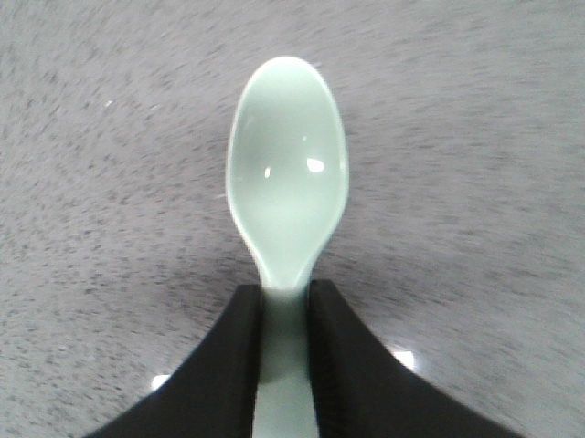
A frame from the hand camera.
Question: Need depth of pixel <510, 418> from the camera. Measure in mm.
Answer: 222 millimetres.

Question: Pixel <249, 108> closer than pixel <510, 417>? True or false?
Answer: True.

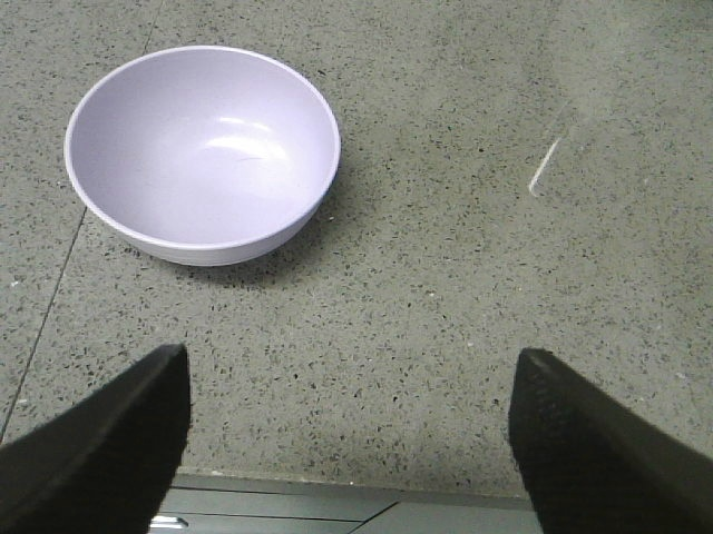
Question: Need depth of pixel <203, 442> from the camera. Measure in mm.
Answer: 259 millimetres.

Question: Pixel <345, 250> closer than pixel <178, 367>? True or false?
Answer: False.

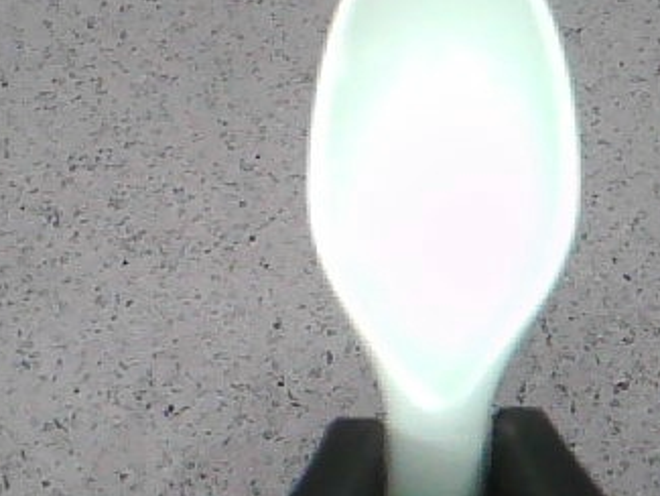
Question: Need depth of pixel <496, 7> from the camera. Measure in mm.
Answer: 126 millimetres.

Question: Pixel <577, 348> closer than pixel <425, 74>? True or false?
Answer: False.

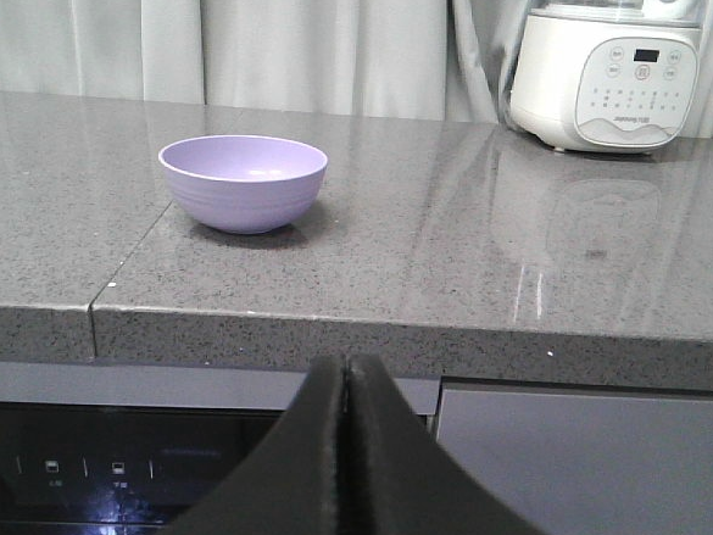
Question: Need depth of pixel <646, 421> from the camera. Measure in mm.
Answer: 430 millimetres.

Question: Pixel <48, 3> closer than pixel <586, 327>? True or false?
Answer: False.

